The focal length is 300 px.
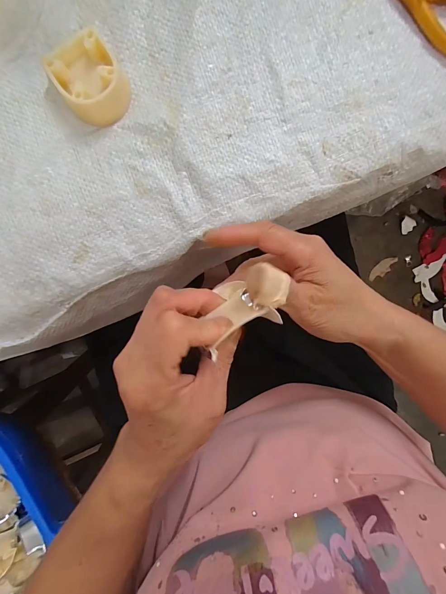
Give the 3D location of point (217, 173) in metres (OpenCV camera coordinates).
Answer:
(-0.004, -0.095, 0.229)

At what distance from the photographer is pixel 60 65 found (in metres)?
0.210

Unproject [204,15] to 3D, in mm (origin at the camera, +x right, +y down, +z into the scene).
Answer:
(-14, -210, 222)

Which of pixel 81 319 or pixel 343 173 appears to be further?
pixel 81 319

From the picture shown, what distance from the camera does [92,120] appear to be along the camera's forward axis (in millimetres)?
220

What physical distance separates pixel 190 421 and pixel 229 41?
0.270 meters

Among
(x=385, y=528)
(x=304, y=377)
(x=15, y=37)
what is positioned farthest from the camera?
(x=304, y=377)

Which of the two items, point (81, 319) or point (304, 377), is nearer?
point (81, 319)

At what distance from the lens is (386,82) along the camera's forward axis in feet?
0.756

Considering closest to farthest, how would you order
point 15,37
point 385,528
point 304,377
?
point 385,528
point 15,37
point 304,377

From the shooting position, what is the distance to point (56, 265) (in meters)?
0.231

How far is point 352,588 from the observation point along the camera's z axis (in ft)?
0.486

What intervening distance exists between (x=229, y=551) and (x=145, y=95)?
31.2cm

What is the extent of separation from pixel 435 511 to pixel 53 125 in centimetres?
35.6

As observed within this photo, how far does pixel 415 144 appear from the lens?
23.4 cm

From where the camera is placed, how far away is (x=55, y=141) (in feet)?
0.743

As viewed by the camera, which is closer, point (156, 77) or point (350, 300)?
point (350, 300)

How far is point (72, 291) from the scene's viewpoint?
235 mm

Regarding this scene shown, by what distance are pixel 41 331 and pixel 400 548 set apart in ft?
0.902

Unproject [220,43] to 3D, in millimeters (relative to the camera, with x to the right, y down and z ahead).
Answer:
(-2, -191, 225)

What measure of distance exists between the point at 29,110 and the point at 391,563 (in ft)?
1.194

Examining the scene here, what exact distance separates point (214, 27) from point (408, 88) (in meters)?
0.155

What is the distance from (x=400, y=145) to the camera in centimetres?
23.3
